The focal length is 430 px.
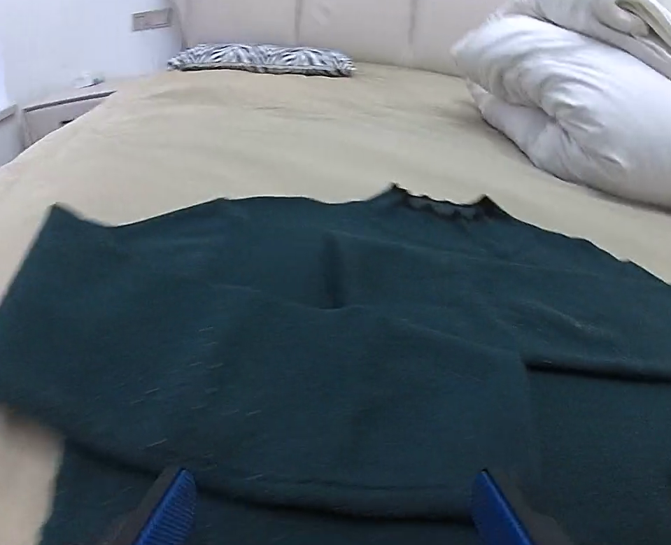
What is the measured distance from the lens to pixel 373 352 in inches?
8.11

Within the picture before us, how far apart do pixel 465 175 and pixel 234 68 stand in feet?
3.568

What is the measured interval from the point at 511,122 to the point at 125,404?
0.863 metres

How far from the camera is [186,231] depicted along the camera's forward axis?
0.307 metres

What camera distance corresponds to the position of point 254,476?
0.470ft

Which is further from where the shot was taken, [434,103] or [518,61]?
[434,103]

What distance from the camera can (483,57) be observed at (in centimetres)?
75.3

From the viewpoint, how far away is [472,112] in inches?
41.01

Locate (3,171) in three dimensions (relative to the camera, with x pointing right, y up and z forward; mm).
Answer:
(-454, 167, 453)

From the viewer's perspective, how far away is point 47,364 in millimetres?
165

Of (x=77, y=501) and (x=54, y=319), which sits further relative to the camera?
(x=54, y=319)

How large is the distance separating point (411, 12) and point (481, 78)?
1015 millimetres

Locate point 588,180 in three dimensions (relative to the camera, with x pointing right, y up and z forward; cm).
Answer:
(39.1, 16.1, 57.7)

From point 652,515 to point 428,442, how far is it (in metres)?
0.126

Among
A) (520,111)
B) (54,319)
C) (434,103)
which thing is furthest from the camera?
(434,103)

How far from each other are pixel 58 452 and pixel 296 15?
180.2 cm

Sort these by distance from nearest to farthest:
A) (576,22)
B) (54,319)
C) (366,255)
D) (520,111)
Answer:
(54,319) < (366,255) < (576,22) < (520,111)

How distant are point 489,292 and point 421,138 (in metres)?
0.432

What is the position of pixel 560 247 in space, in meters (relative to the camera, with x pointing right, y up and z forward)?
(0.213, 0.032, 0.368)

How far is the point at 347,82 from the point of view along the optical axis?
1.170 meters

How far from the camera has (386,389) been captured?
0.188 metres

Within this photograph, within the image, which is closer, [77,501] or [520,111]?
[77,501]

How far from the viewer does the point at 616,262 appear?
366 millimetres
